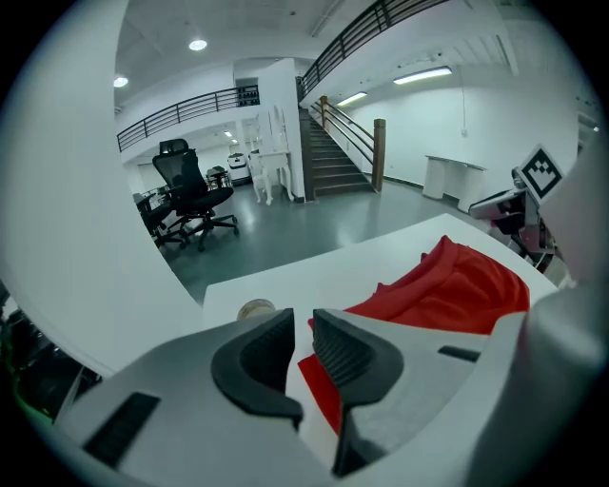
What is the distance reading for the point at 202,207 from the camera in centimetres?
110.7

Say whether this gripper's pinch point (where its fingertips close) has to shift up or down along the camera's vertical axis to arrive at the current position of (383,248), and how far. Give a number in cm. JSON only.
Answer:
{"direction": "up", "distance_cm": 3.6}

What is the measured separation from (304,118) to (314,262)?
2030 millimetres

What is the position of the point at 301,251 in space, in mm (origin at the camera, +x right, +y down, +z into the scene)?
(-9, 87, 1144)

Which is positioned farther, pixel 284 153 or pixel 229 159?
pixel 229 159

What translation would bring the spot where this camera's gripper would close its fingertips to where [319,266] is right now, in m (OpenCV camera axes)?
(0.024, -0.004, 0.156)

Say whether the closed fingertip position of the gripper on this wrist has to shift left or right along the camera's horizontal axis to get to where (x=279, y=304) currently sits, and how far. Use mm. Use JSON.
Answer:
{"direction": "left", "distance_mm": 43}

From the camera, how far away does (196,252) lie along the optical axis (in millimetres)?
1234

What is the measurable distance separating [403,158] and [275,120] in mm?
3001

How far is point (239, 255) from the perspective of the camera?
115.6 cm

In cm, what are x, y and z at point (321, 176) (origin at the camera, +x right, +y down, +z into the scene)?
(32.5, -110.9, 232.9)

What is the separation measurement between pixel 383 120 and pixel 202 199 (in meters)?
2.794

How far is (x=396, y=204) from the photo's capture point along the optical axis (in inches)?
73.21

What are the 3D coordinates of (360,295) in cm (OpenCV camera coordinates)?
(9.0, 8.5, 20.5)

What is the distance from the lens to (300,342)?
0.156 meters

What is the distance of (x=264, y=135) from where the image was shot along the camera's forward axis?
289.1 cm

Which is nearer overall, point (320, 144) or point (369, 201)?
point (369, 201)

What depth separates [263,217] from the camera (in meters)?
1.787

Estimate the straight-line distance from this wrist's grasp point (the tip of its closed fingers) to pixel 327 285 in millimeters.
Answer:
124

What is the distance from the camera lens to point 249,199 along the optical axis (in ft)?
8.627

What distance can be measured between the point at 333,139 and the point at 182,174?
3302 millimetres

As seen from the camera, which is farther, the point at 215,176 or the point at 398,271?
the point at 215,176

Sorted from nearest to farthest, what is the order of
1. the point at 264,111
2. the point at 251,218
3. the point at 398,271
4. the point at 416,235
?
1. the point at 398,271
2. the point at 416,235
3. the point at 251,218
4. the point at 264,111

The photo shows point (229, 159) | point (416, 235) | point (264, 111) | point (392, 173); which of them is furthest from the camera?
point (229, 159)

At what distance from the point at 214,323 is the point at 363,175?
3.066m

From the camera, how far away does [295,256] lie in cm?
109.9

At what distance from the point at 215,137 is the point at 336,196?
230.87 inches
